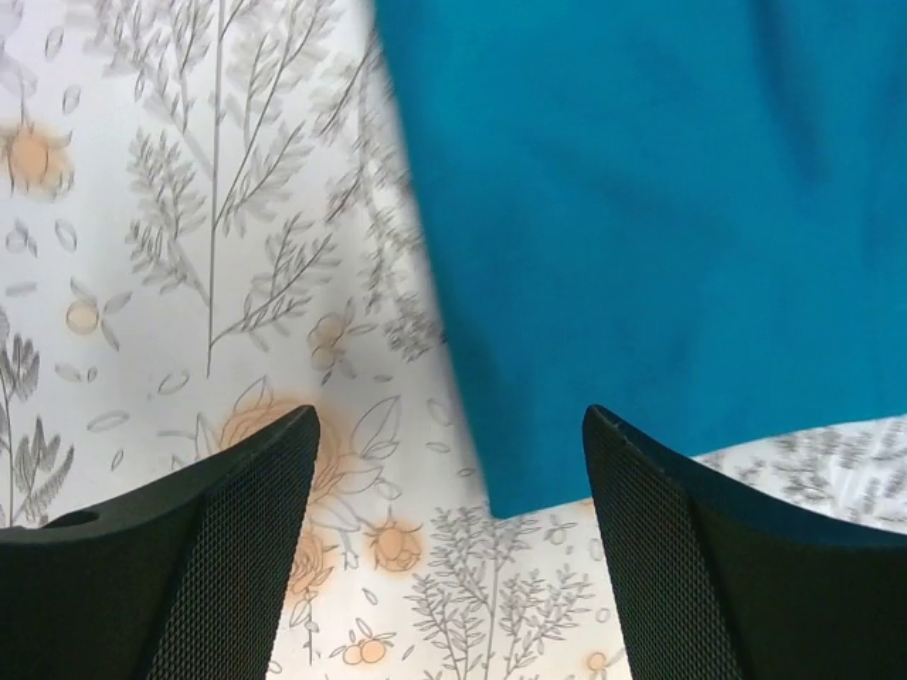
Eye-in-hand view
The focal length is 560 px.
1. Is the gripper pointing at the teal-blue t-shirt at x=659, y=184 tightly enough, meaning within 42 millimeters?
No
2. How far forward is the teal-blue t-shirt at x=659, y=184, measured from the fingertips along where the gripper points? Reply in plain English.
In the gripper's forward direction, the gap from the tips to the teal-blue t-shirt at x=659, y=184 measures 91 millimeters.
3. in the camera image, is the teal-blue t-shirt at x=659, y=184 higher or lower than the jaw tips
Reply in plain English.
In the camera image, the teal-blue t-shirt at x=659, y=184 appears higher than the jaw tips.
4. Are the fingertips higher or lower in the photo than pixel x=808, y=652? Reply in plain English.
The fingertips are higher in the photo.
